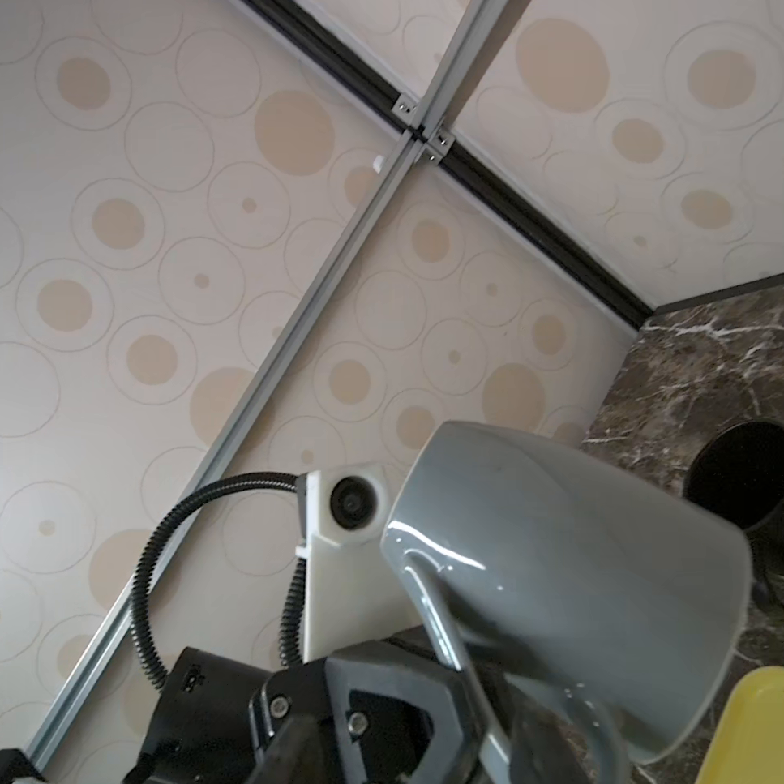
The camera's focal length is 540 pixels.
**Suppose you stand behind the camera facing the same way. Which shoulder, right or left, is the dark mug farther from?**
left

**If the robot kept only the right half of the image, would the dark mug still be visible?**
yes

